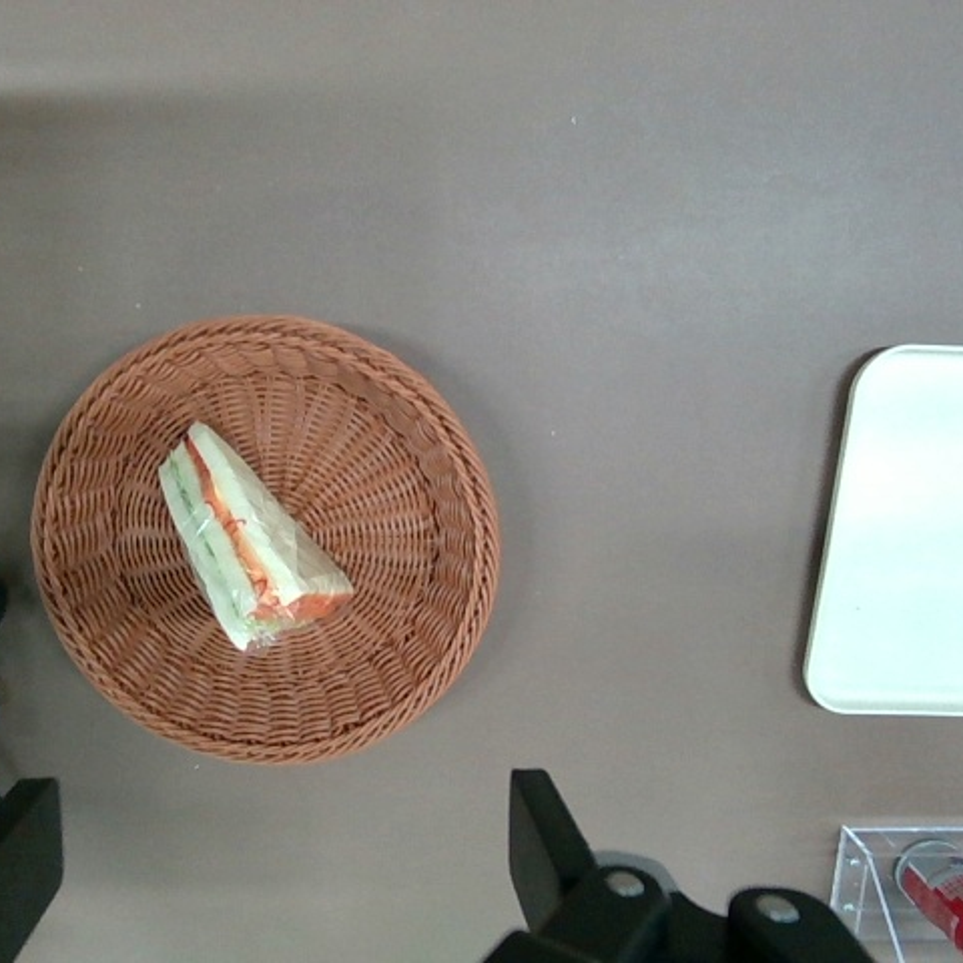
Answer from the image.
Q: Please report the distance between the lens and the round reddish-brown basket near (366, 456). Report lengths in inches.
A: 20.4
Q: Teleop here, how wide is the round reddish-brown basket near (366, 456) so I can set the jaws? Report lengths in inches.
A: 11.4
